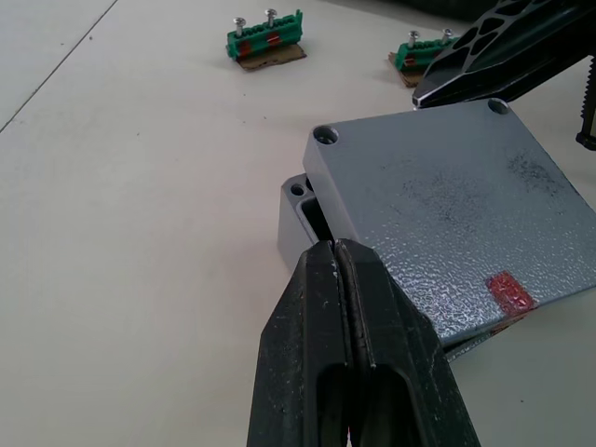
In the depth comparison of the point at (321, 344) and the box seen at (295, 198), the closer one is the point at (321, 344).
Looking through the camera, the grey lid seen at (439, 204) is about 10.7 cm away.
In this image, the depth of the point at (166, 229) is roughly 15.1 cm.
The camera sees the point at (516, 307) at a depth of 9.4 cm.
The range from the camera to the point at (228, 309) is 13.6 cm.
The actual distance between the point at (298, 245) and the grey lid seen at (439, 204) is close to 4.6 cm.
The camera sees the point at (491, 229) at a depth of 10.5 cm.
